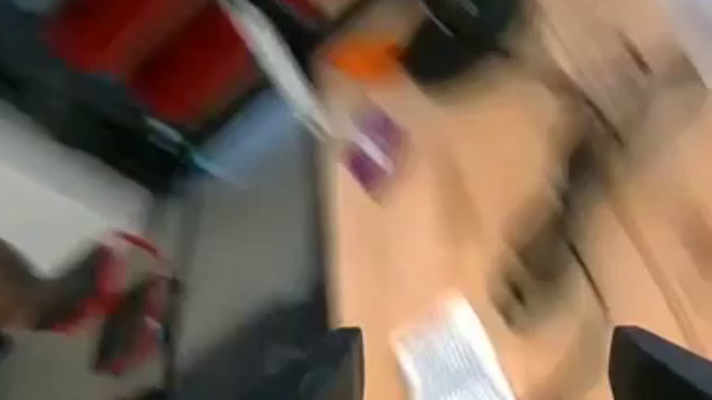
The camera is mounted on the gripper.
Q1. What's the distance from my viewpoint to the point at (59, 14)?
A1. The depth of the point at (59, 14) is 8.3 feet.

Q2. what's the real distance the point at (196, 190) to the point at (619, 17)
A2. The actual distance between the point at (196, 190) and the point at (619, 17) is close to 8.7 feet.

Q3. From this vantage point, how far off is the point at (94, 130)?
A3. The point at (94, 130) lies at roughly 9.6 feet from the camera.

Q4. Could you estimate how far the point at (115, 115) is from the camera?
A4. The depth at the point at (115, 115) is 9.4 feet.

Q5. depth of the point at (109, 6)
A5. The camera is separated from the point at (109, 6) by 8.1 feet.

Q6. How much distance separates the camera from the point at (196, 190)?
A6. Seen from the camera, the point at (196, 190) lies at a depth of 9.6 feet.

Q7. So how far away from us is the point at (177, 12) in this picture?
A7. Looking through the camera, the point at (177, 12) is about 8.1 feet away.

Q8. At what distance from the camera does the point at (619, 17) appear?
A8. The estimated depth of the point at (619, 17) from the camera is 1.4 feet.

